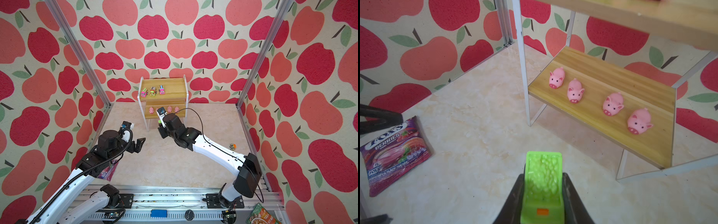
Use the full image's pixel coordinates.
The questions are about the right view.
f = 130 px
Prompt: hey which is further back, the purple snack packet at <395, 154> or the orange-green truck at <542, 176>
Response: purple snack packet

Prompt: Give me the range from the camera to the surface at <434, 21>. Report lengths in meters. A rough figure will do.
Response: 0.44

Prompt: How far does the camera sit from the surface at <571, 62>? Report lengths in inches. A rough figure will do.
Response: 14

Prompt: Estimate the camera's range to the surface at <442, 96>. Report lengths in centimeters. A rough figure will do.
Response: 49

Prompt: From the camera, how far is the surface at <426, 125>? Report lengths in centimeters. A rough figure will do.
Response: 43

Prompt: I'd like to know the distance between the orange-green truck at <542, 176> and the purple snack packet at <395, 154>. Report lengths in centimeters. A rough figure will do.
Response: 46

